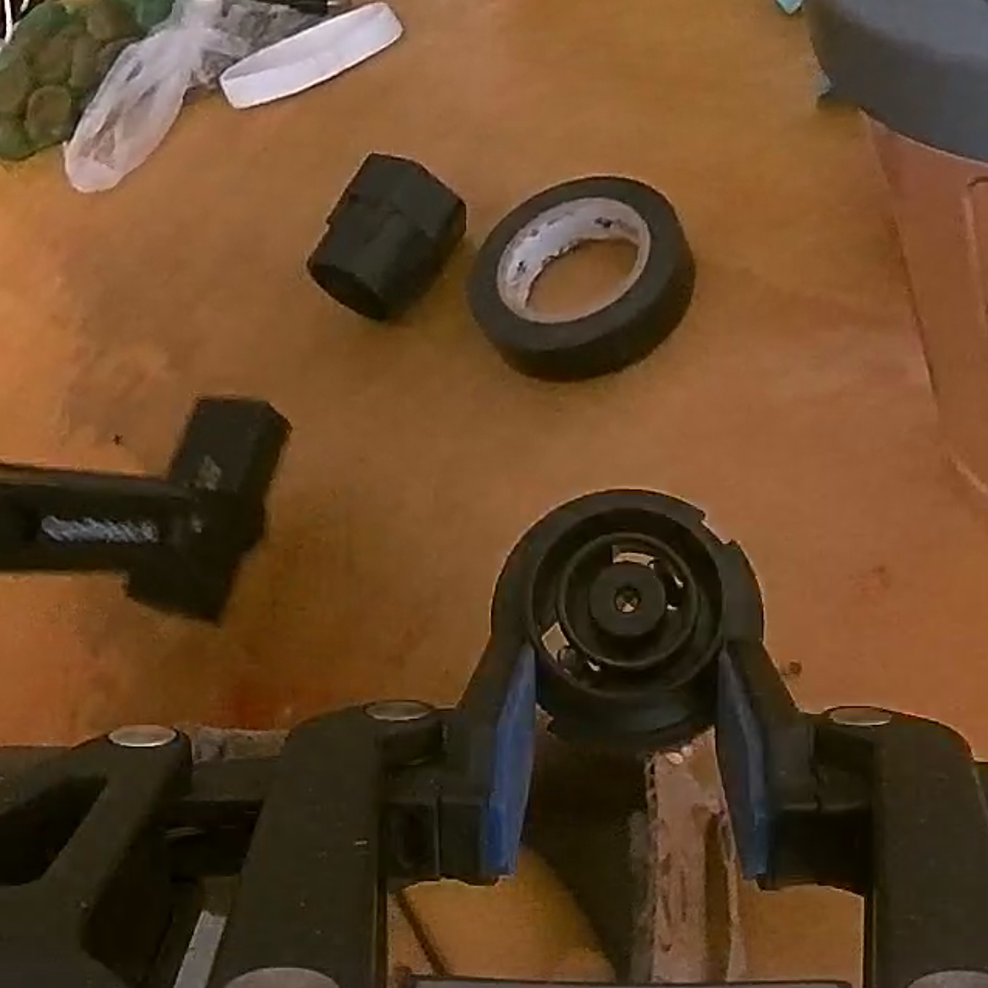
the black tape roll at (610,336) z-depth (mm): 355
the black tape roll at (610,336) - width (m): 0.07
